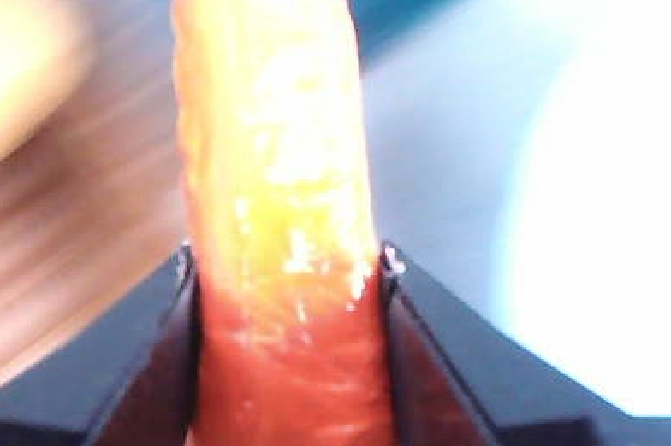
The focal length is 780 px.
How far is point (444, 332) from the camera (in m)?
0.098
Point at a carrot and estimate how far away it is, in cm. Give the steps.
Location: (269, 127)
Edge pixels: (180, 147), (364, 127)
Span in pixels = √((364 - 180)² + (147 - 127)²) = 185 px
True span ≈ 2.8 cm
Distance from the camera = focal length × true span / span in pixels = 780 × 2.8 / 185 = 11.8 cm
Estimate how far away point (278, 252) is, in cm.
10.7
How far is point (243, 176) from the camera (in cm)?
10.8
